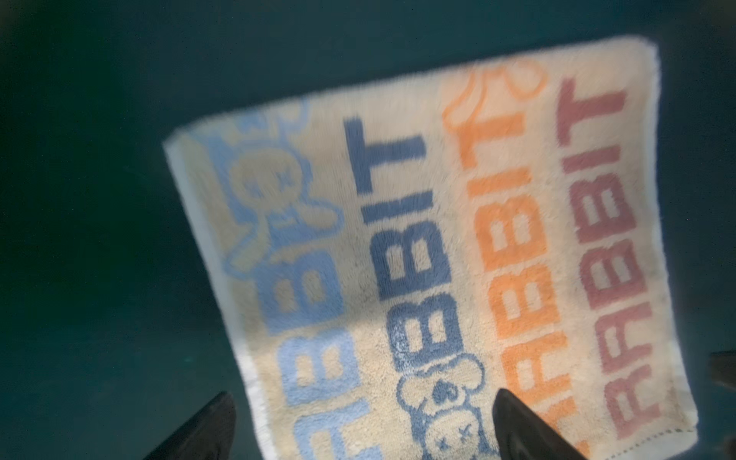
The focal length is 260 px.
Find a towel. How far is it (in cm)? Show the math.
Location: (438, 246)
Endpoints: (222, 315), (662, 244)
Apparent size = sqrt((662 - 222)^2 + (315 - 244)^2) = 446 px
Actual size: about 27.3 cm
Distance from the camera = focal length * actual size / apparent size = 260 * 27.3 / 446 = 15.9 cm
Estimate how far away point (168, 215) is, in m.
0.130
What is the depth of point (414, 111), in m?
0.143
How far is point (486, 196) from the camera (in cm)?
14.9
